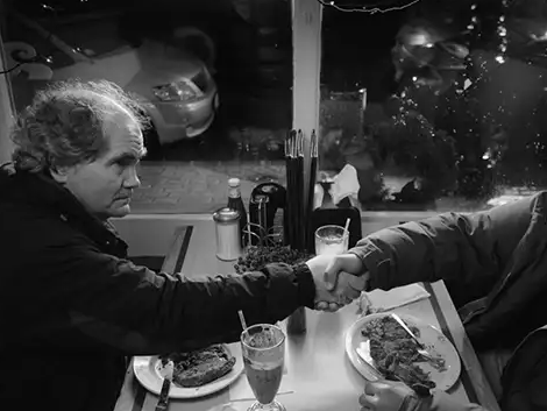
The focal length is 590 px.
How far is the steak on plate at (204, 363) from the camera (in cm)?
139.3
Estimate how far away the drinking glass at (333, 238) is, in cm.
187.0
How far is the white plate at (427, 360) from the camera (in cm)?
148.7
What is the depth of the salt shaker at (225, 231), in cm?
194.7
